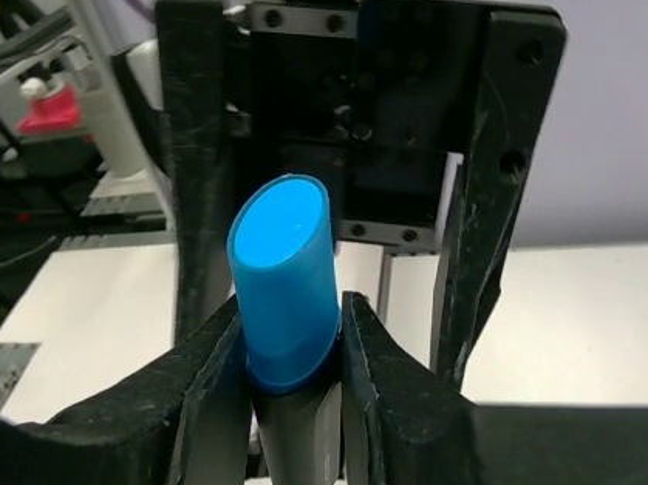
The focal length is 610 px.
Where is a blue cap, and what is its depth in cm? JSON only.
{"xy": [280, 244], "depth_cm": 10.0}
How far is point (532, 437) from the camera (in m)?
0.033
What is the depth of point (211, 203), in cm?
18.1
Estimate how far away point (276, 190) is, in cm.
10.9
